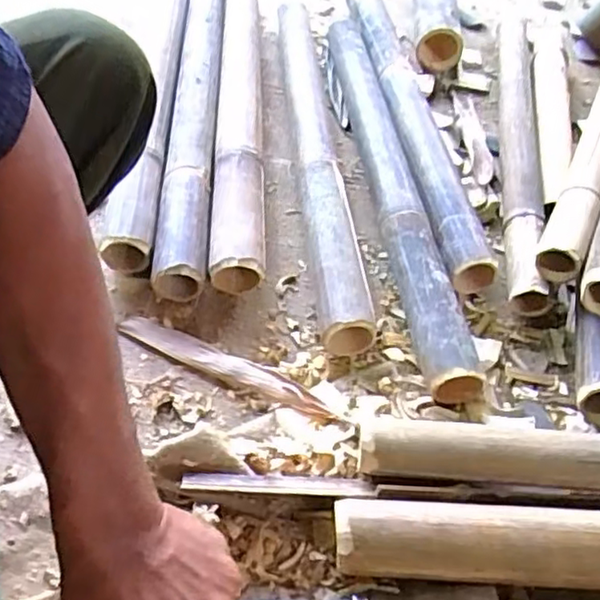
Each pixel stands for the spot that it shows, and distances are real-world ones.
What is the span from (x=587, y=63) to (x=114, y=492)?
39.56 inches

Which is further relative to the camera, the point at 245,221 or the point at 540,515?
the point at 245,221

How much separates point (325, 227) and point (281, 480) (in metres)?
0.271

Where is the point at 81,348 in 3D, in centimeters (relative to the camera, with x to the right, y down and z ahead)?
(-11.4, 2.5, 33.8)

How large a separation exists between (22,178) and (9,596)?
338mm

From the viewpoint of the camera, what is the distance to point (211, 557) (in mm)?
386

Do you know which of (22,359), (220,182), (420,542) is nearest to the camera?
(22,359)

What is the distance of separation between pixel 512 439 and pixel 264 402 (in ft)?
0.727

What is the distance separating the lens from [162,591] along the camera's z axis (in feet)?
1.185

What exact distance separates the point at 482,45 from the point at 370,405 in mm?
709

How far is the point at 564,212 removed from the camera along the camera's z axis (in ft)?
2.280

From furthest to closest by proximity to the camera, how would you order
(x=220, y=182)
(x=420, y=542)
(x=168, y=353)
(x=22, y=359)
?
(x=220, y=182), (x=168, y=353), (x=420, y=542), (x=22, y=359)

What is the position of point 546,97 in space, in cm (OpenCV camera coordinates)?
(34.4, -28.2, 88.2)

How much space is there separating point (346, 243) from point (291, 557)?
0.308m

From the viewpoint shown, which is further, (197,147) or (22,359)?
(197,147)

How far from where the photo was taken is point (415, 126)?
0.792 meters

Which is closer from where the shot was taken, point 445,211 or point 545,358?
point 545,358

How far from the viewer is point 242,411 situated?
0.609 metres

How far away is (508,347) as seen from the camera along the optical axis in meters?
0.671

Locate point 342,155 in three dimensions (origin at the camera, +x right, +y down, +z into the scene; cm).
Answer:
(5.7, -19.5, 85.6)

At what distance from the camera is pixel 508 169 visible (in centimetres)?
79.0

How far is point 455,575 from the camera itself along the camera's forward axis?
48.9 cm

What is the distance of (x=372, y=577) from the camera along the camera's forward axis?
1.665ft
